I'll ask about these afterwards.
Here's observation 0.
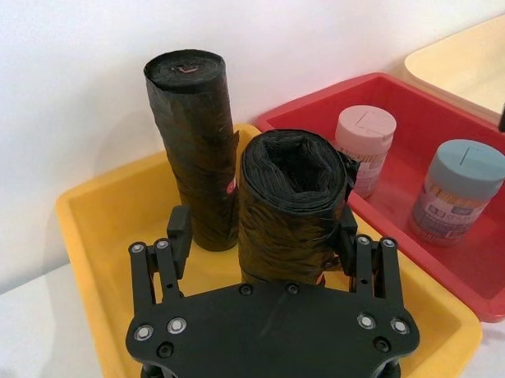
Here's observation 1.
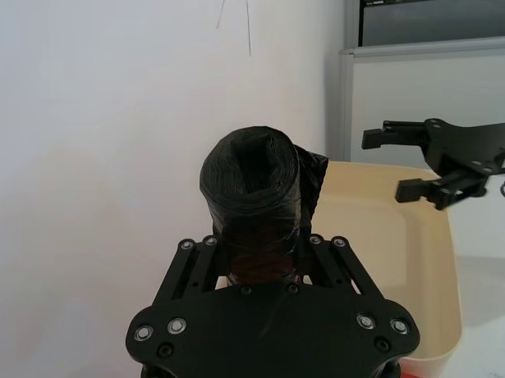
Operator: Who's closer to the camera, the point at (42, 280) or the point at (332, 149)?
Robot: the point at (42, 280)
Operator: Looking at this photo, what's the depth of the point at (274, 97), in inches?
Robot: 19.0 in
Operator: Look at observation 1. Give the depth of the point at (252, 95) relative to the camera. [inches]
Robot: 16.0 in
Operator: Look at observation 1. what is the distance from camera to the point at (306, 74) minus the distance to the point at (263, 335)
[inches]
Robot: 21.0 in
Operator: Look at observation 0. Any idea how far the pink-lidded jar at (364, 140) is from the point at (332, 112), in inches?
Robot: 3.7 in
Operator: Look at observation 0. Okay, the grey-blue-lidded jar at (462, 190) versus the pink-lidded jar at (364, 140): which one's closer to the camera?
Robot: the grey-blue-lidded jar
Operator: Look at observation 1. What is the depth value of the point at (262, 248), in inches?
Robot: 5.6 in
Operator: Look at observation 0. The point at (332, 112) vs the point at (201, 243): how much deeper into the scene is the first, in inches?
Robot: 3.1 in
